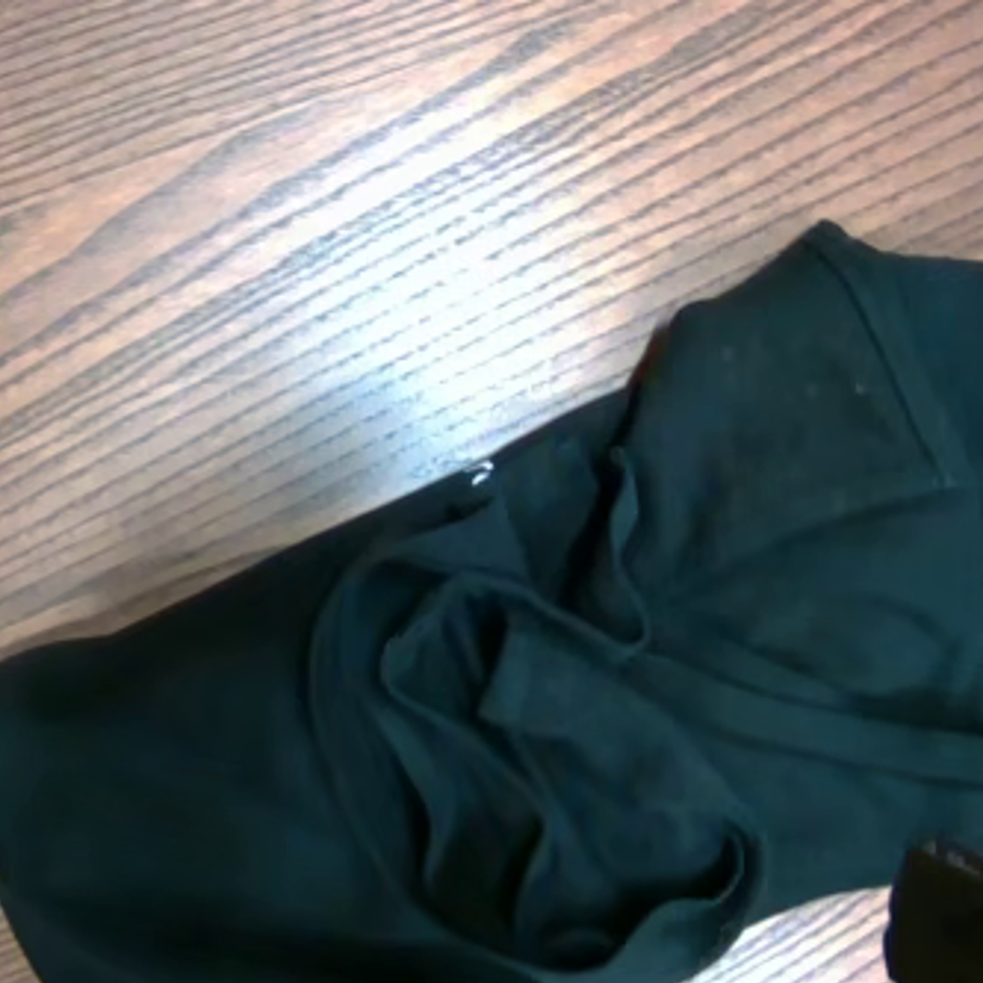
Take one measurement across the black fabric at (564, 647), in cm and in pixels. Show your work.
Physical size ~ 15.5 cm
Edges: (472, 473), (722, 948)
Size in pixels = sqrt((722 - 472)**2 + (948 - 473)**2) = 537 px
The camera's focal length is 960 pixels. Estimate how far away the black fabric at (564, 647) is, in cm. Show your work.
Distance = focal length * physical size / size in pixels = 960 * 15.5 / 537 = 27.7 cm
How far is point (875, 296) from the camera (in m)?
0.298
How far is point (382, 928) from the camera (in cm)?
27.6
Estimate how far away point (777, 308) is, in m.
0.299
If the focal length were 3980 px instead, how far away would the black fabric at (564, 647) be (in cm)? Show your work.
Distance = focal length * physical size / size in pixels = 3980 * 15.5 / 537 = 114.9 cm
